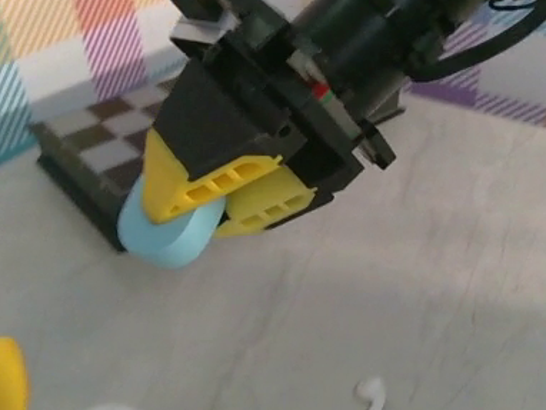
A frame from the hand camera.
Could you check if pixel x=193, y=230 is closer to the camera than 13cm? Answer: nope
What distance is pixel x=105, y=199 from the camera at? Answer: roughly 44.8cm
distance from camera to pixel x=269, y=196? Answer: roughly 26.1cm
